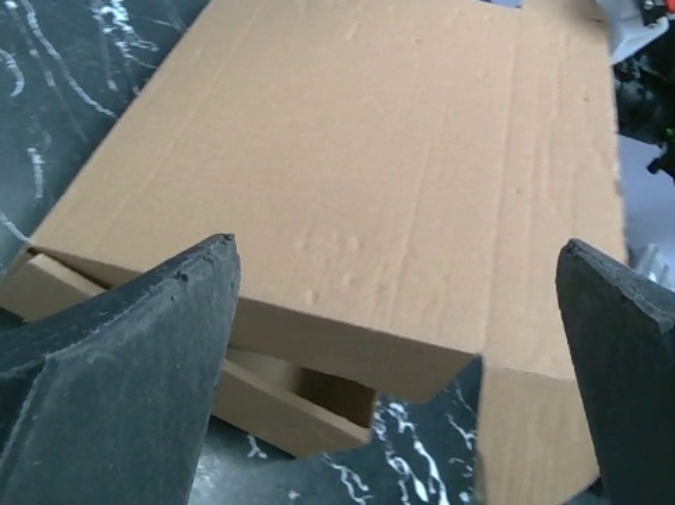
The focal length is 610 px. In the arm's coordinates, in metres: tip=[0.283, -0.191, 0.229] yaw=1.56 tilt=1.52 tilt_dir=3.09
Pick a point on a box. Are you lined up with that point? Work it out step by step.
Box: pixel (369, 119)
Where the gripper would land if it went straight down: (75, 411)
Error right in the image ≈ 0.059 m
Error up in the image ≈ 0.130 m
Image right, in the arm's axes = (cos(yaw), sin(yaw)) = (cos(1.56), sin(1.56)) = (0.011, 1.000)
Image up, in the arm's axes = (-sin(yaw), cos(yaw)) = (-1.000, 0.011)
Move = error right × image right + error up × image up = 0.059 × (0.011, 1.000) + 0.130 × (-1.000, 0.011) = (-0.129, 0.060) m
Target = tip + move = (0.283, -0.191) + (-0.129, 0.060) = (0.154, -0.131) m
Length of the move = √((-0.129)² + 0.060²) = 0.142 m
Lined up (within 0.02 m)? 0.142 ≥ 0.02, so no
